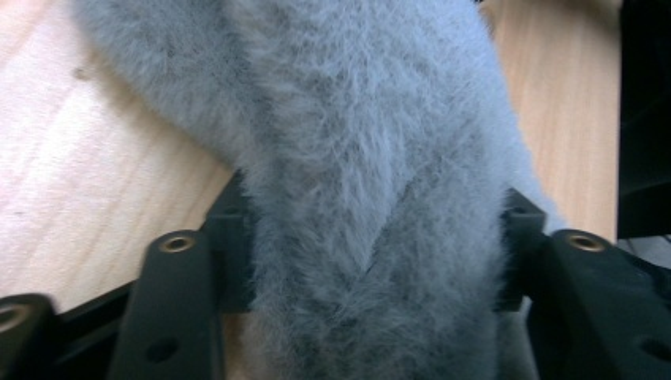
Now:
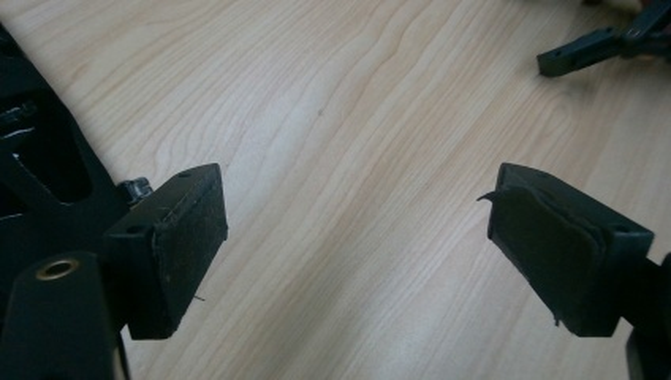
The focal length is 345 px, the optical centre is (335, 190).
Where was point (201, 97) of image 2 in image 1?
out of view
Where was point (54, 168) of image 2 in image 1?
out of view
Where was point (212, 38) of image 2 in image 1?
out of view
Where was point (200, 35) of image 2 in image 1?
out of view
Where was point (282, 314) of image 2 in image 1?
out of view
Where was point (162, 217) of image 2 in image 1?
on the gripper
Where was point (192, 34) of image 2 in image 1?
out of view
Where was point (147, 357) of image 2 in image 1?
out of view
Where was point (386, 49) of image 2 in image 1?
out of view
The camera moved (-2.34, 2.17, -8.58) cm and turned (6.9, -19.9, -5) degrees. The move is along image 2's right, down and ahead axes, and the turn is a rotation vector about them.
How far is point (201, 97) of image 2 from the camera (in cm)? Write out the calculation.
Same point in image 1: out of view, so can't triangulate
Estimated depth ≈ 19.8 cm
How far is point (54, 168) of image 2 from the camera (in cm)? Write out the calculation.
Same point in image 1: out of view, so can't triangulate
Estimated depth ≈ 16.2 cm
